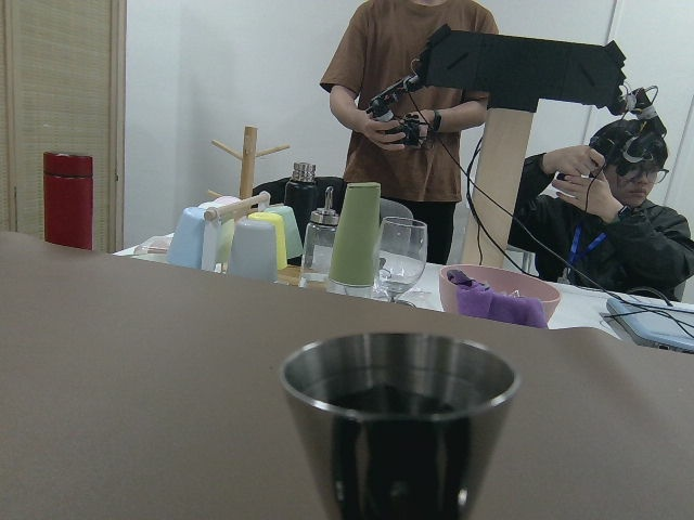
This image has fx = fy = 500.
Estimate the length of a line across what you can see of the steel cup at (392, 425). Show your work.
Actual span: about 7.6 cm
Endpoints: (297, 425), (502, 425)
Span in pixels = 502 - 297 = 205 px
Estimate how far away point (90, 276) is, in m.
0.584
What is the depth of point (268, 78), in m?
2.470
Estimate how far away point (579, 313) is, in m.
1.056
